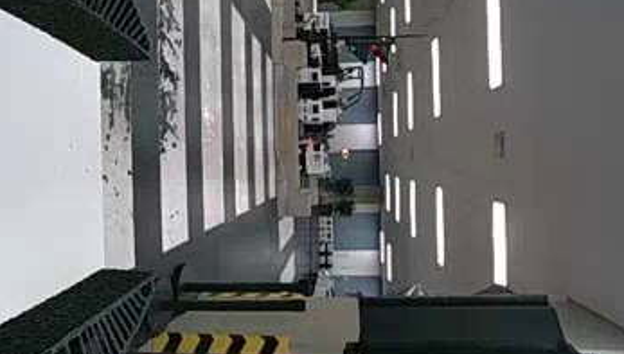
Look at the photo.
Question: Depth check: is the surface at (358, 169) in front of the surface at (274, 141) from the camera's point of view? Format: JSON
Answer: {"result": false}

Question: How far is the surface at (265, 22) from where the picture was taken in cm? Format: JSON
Answer: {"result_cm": 577}

Question: Kindly provide the distance between the surface at (31, 87) and the surface at (454, 223). [cm] Format: JSON
Answer: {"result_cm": 568}

Question: I want the depth gap: how far behind the surface at (8, 76) is the surface at (281, 69) in cm? Format: JSON
Answer: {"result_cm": 640}

Question: What depth would a depth sensor at the camera report for the surface at (454, 223) in cm? Format: JSON
Answer: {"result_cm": 557}

Question: Are the camera and the surface at (31, 87) separated by more than 30 centimeters? Format: JSON
Answer: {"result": true}

Question: Measure the surface at (274, 141) to the surface at (8, 76), straight line. [cm] Format: JSON
Answer: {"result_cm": 608}

